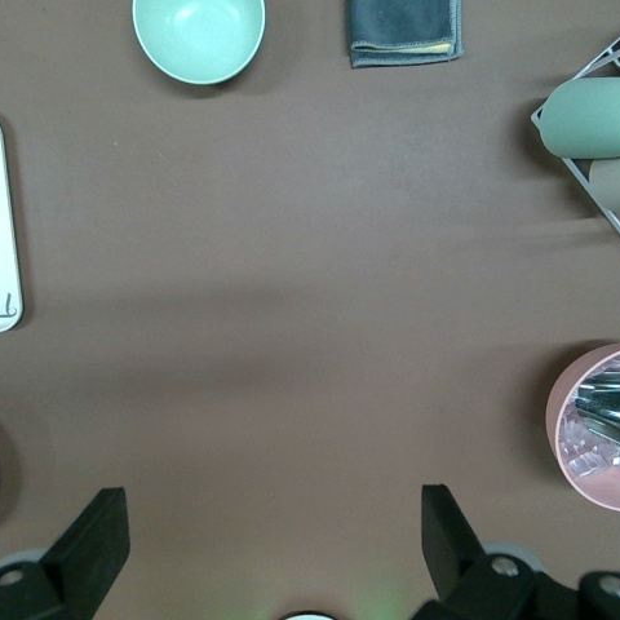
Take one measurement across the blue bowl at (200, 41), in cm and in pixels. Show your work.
Physical size ≈ 12.8 cm
Edge pixels: (140, 42), (260, 42)
Size in the image = 260 − 140 = 120 px
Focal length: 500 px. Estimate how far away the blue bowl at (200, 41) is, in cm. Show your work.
Depth = focal length × physical size / size in the image = 500 × 12.8 / 120 = 53.3 cm
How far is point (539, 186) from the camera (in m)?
0.585
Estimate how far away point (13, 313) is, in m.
0.617
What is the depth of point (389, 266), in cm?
60.5
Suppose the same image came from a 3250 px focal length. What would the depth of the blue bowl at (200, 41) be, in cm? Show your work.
Depth = focal length × physical size / size in the image = 3250 × 12.8 / 120 = 346.7 cm
